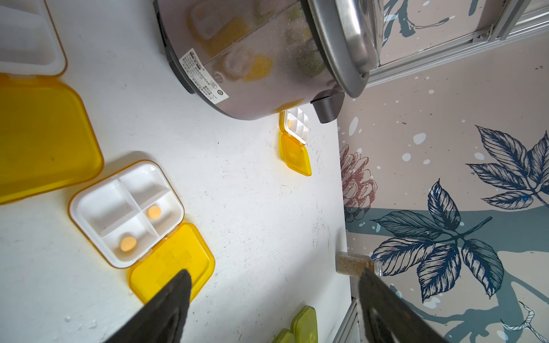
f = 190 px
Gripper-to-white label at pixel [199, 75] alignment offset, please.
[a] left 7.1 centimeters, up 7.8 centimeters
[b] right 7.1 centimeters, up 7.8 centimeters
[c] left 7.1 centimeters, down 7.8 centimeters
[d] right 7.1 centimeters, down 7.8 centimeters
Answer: a
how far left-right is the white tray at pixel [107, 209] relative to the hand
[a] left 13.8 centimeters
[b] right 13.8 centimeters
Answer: a
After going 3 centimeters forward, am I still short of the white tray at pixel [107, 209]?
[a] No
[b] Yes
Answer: b
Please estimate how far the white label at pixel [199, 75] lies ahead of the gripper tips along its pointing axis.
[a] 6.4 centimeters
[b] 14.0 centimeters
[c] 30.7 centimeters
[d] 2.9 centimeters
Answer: b
